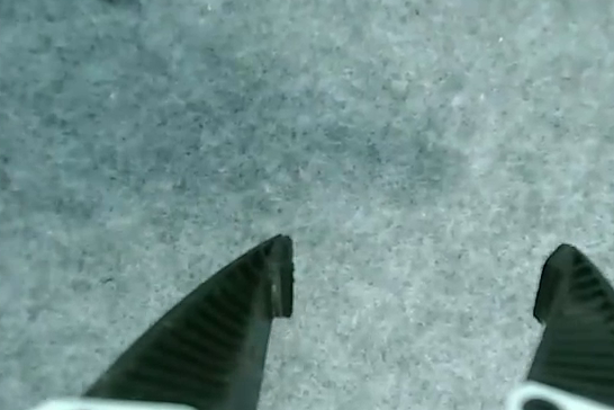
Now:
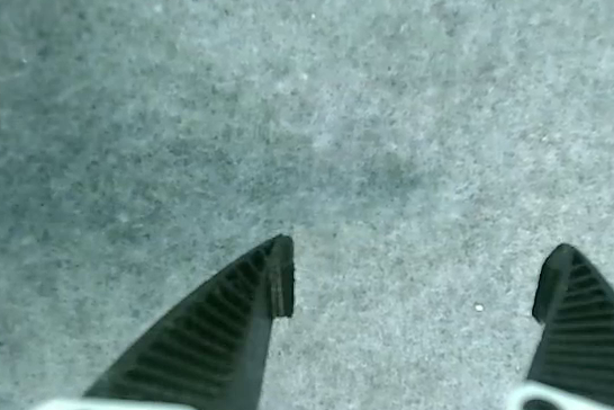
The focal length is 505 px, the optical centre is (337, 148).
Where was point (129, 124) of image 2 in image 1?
[294, 97]
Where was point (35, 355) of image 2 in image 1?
[137, 299]
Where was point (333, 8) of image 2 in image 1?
[520, 36]
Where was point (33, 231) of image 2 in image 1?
[171, 177]
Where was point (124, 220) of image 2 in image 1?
[263, 189]
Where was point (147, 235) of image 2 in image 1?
[281, 211]
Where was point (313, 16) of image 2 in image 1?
[499, 38]
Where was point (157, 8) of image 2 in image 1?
out of view
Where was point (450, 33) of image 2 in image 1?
out of view
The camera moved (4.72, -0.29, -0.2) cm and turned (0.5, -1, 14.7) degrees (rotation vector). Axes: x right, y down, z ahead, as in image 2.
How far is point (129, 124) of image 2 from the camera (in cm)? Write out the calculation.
Same point in image 1: (294, 97)
Lens distortion: small
Corrected for the turn = (294, 97) rotated by (-0.5, 1, -14.7) degrees = (292, 113)
Shift in x = 292 - 129 = 163 px
Pixels from centre = 292 - 337 = -45 px
Depth = (focal length × move right - pixels from centre × move ahead) / shift = (505 × 4.72 - (-45) × (-0.2)) / 163 = (2383.6 - 9) / 163 = 2374.6 / 163 = 14.6 cm
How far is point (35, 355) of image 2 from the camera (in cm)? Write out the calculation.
Same point in image 1: (137, 299)
Lens distortion: small
Corrected for the turn = (137, 299) rotated by (-0.5, 1, -14.7) degrees = (192, 347)
Shift in x = 192 - 35 = 157 px
Pixels from centre = 192 - 337 = -145 px
Depth = (focal length × move right - pixels from centre × move ahead) / shift = (505 × 4.72 - (-145) × (-0.2)) / 157 = (2383.6 - 29) / 157 = 2354.6 / 157 = 15.0 cm
